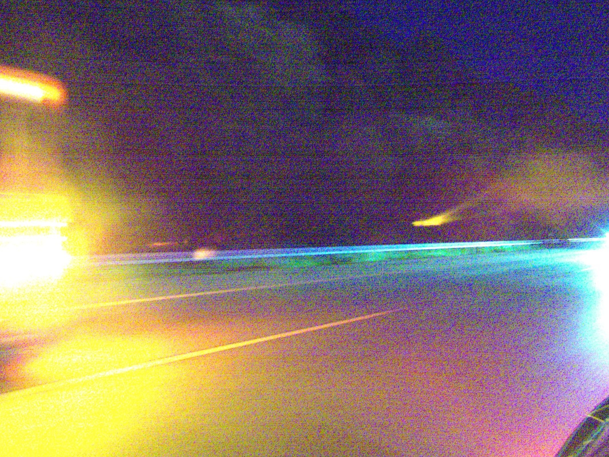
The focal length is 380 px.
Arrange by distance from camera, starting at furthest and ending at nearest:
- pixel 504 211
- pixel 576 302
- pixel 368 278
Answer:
pixel 504 211 > pixel 368 278 > pixel 576 302

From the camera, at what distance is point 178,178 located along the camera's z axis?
1597 cm

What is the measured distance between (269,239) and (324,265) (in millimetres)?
3707

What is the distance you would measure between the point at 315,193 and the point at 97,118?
17519 mm

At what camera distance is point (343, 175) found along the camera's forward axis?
24.7 meters

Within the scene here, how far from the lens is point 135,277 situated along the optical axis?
11.7 metres

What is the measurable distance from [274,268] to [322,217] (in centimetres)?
781

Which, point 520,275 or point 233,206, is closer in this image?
point 520,275

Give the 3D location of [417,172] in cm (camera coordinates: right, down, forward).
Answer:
(971, -465, 3356)

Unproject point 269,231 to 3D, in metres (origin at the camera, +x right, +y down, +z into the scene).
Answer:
(-1.71, 0.16, 18.50)

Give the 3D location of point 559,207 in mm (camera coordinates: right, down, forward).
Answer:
(31987, -2514, 49528)

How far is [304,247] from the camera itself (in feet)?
52.0

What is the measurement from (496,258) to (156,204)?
659 inches

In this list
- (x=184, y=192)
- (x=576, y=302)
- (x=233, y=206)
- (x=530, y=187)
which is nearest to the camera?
(x=576, y=302)

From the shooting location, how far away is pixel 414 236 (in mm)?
26419

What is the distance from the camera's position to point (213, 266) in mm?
14365

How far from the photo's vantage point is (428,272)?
44.4 ft

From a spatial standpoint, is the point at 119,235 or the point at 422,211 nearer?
the point at 119,235

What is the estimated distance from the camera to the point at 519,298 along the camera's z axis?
8.54 metres

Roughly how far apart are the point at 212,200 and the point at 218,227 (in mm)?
1157

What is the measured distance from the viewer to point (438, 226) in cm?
3032

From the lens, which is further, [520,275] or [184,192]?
[184,192]

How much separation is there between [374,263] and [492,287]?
271 inches
